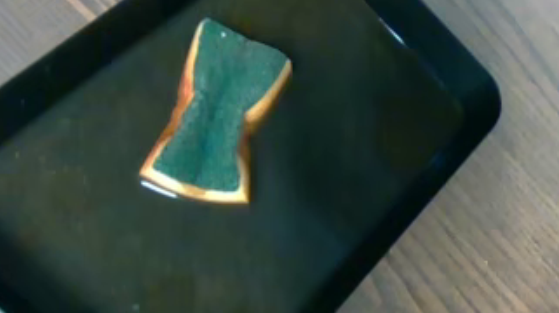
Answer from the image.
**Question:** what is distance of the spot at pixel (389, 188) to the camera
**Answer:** 348 millimetres or so.

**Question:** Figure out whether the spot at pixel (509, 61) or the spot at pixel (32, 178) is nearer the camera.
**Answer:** The spot at pixel (32, 178) is the nearer one.

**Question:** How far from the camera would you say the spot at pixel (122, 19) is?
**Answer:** 313 millimetres.

